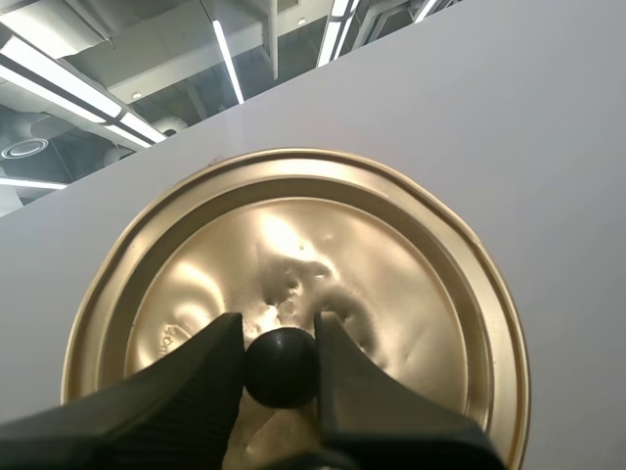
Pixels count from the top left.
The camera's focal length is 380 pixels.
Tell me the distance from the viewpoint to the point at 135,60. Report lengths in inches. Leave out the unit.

16.1

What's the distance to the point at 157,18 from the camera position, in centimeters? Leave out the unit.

40.8

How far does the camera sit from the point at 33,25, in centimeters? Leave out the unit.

39.4

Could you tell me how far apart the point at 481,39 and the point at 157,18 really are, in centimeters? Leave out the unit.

33.9

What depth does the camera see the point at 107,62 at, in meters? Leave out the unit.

0.407

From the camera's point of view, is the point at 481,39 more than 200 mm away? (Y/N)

Y

